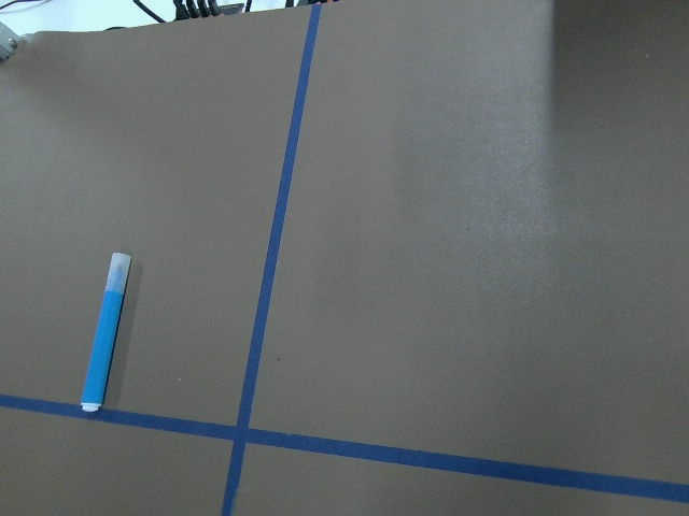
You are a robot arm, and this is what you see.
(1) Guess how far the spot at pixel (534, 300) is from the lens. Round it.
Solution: 35 cm.
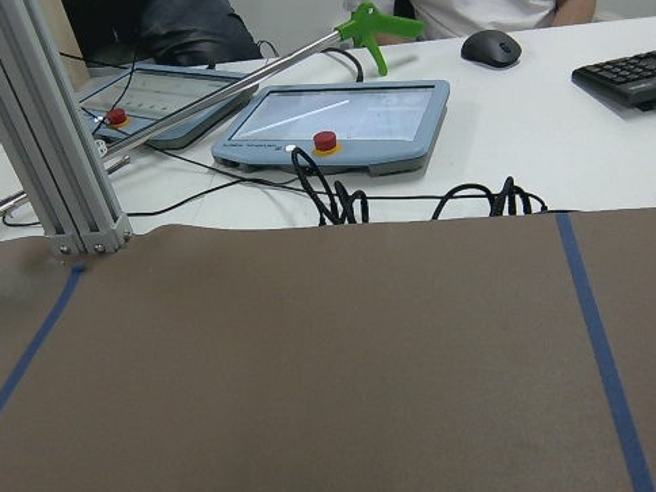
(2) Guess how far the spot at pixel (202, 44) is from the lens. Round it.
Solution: 123 cm.
